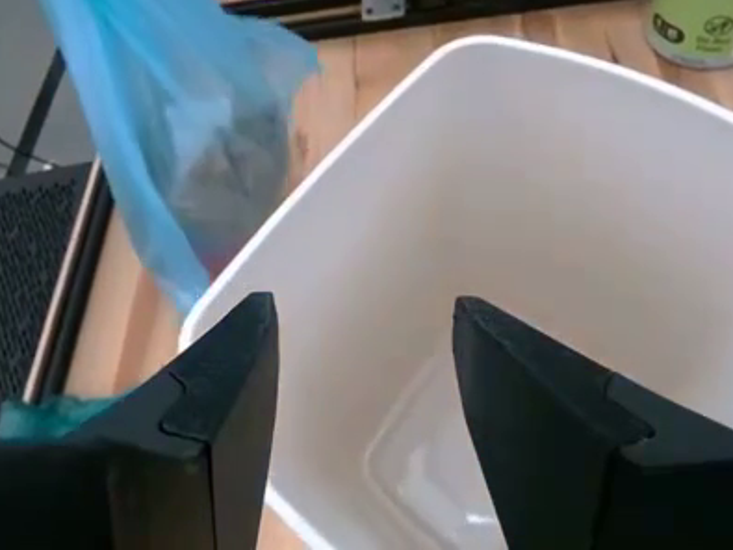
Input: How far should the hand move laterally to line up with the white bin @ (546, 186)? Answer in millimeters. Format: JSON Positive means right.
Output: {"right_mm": 116}
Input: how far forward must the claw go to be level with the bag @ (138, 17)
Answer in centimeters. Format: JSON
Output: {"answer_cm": 31.7}
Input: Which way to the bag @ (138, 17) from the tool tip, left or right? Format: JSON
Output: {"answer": "left"}
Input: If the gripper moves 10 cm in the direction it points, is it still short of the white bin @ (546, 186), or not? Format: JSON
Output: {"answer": true}
